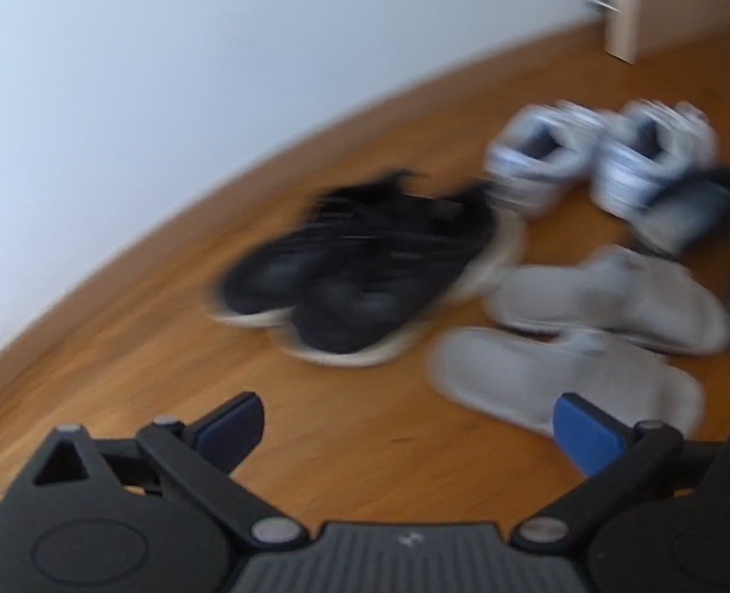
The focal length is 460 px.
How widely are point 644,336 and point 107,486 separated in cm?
41.2

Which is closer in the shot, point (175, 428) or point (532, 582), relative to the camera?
point (532, 582)

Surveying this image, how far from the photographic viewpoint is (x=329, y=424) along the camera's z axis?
1.320 ft

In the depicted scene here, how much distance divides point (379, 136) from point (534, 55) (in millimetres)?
342

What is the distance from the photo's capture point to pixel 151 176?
539 mm

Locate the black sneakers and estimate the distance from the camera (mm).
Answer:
[361, 271], 434 mm

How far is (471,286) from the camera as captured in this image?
44.4 centimetres

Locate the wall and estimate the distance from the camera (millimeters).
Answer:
(163, 67), 462 millimeters

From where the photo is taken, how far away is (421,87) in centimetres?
64.1

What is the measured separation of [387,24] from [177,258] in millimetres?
446

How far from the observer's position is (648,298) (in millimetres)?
349

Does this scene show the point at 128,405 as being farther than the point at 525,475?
Yes

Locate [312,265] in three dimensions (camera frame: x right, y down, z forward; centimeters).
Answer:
(-5.2, -3.1, 44.8)

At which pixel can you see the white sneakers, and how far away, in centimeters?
[595,154], 44.9 centimeters

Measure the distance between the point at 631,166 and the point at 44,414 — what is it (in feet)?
2.616

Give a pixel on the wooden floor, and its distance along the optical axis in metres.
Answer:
(132, 351), 0.520 metres

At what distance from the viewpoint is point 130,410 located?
0.465 m

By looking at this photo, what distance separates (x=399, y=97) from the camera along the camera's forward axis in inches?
25.04

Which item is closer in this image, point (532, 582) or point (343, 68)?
point (532, 582)

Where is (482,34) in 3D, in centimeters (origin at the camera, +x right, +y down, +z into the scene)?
(18.3, -43.5, 63.9)

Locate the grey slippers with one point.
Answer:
(584, 339)

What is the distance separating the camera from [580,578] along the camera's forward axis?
0.047m
